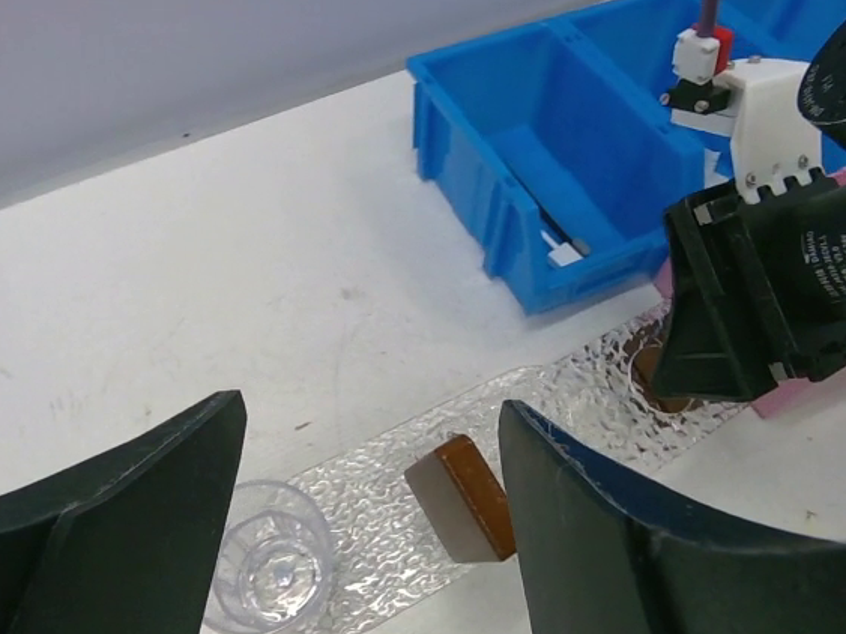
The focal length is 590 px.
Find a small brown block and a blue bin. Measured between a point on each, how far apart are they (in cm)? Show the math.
Small brown block: at (454, 484), depth ≈ 27.4 cm
Blue bin: at (544, 116), depth ≈ 59.2 cm
Difference in the image plane ≈ 31.9 cm
Depth difference = 59.2 − 27.4 = 31.8 cm
Distance = √(difference in the image plane² + depth difference²) = √(31.9² + 31.8²) = 45.0 cm
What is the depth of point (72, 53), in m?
0.549
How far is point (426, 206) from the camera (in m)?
0.572
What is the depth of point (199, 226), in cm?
56.1
